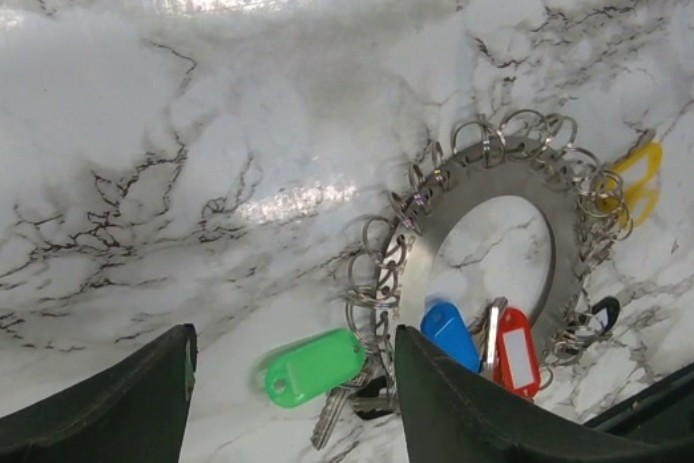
How far away along the pointing direction is the red tag located at (517,373) from the gripper fingertips? Roughly is fine. 2 inches
After going 4 inches forward, am I still short of the blue-tagged key? No
Euclidean distance, fingertips → the green tag located at (329,359)? Roughly is fine. 3 inches
In which lateral direction, left or right, does the red tag located at (517,373) sit relative to the gripper? Right
